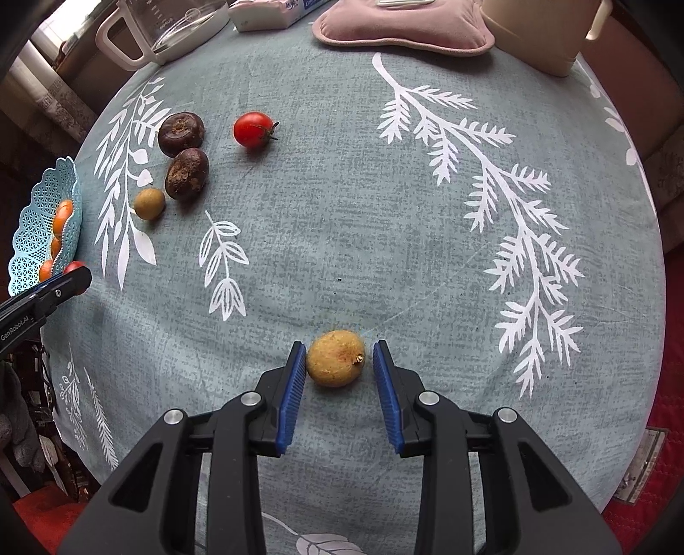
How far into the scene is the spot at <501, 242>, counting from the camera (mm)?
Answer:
127
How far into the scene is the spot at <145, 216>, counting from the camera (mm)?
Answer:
159
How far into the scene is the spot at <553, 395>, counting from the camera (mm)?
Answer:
107
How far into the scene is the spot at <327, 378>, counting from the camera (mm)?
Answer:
114
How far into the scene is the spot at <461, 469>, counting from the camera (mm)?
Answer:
46
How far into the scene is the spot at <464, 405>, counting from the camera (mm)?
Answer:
116
